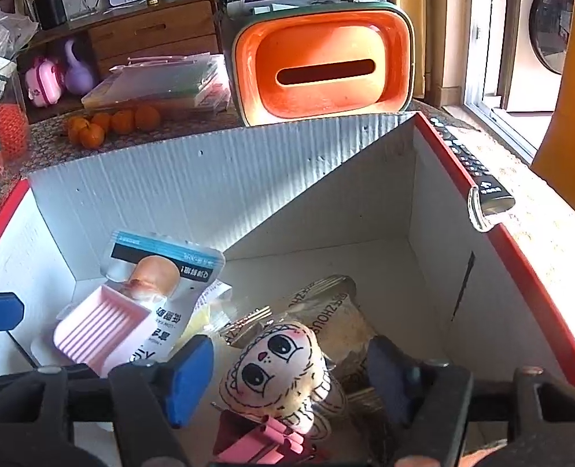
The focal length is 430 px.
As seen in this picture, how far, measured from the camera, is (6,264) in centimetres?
22.7

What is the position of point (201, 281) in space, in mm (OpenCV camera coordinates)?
(-48, 27, 235)

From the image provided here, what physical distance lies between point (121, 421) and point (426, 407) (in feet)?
0.181

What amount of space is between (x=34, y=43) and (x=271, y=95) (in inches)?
64.32

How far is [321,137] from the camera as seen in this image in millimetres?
271

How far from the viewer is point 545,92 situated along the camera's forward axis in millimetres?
1535

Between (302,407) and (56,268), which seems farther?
(56,268)

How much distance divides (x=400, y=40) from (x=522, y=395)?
401 millimetres

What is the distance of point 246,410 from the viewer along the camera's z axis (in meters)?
0.180

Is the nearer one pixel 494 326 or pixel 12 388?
pixel 12 388

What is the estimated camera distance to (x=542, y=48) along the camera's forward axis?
1420 mm

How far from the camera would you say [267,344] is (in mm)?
194

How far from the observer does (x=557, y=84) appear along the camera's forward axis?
1.516 meters

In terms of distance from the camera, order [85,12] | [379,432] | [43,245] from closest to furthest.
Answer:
[379,432] < [43,245] < [85,12]

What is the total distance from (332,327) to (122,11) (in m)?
1.769

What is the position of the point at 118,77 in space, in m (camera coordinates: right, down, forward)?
(-0.251, -0.233, 0.579)

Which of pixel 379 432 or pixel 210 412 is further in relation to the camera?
pixel 210 412

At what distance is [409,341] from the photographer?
259mm

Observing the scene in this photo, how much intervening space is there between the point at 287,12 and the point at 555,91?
5.562 feet

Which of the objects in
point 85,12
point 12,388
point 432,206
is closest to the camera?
point 12,388

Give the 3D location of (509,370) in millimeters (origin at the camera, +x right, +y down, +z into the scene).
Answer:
(99, 61, 168)

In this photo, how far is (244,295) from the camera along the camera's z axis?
30.1 centimetres

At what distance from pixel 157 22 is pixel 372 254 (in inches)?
61.25
